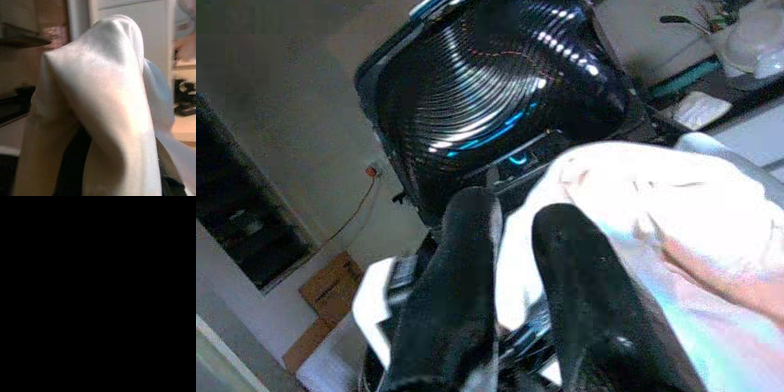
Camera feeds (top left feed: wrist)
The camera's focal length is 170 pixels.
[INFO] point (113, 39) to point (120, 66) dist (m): 0.013
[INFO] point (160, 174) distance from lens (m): 0.061
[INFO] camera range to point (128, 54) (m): 0.066
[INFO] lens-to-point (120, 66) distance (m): 0.062
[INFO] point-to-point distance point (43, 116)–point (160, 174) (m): 0.056
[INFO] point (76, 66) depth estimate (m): 0.061
